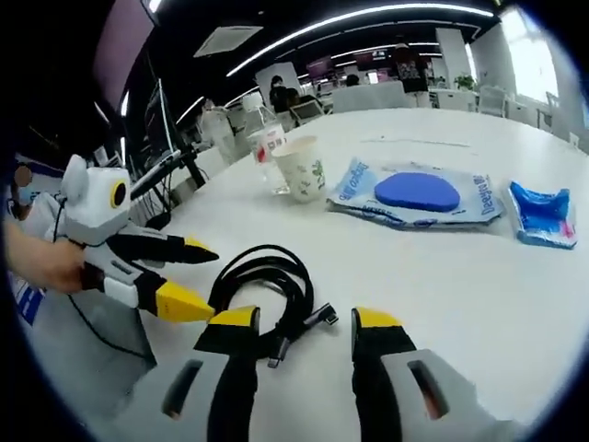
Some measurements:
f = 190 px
- Find the distance between the blue-and-white wipes packet at [366, 174] and the camera. Reply in plain English.
- Seen from the camera, the blue-and-white wipes packet at [366, 174] lies at a depth of 26.8cm.
- Looking at the picture, what's the actual width of the cup? Reply in plain English.
- To grasp the cup, the gripper must open about 5.3cm.
- Checking: how far is the cup from my camera right now? Reply in plain English.
- From the lens, the cup is about 23.1cm away.
